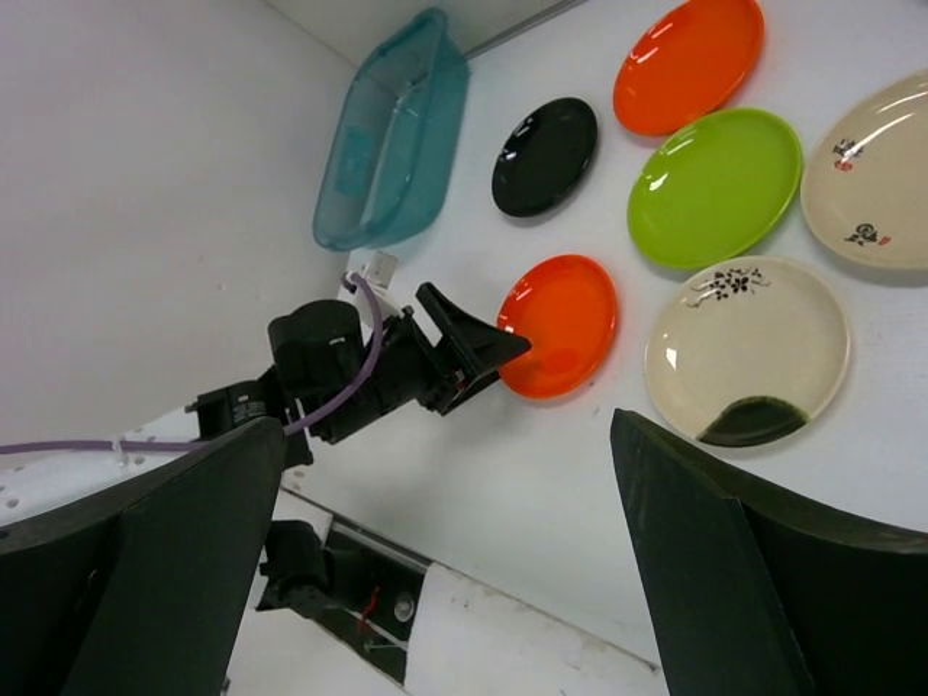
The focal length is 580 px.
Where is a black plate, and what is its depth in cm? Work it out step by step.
Pixel: (545, 155)
Endpoints: (502, 211), (587, 105)
Size in pixels = sqrt((587 - 502)**2 + (211 - 105)**2) = 136 px
Real size ~ 14.9 cm
Distance from the camera = focal length * real size / size in pixels = 580 * 14.9 / 136 = 63.5 cm
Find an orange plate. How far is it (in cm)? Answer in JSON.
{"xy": [561, 305], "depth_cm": 58.0}
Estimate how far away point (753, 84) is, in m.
0.504
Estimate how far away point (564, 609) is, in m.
0.483
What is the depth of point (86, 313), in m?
0.737
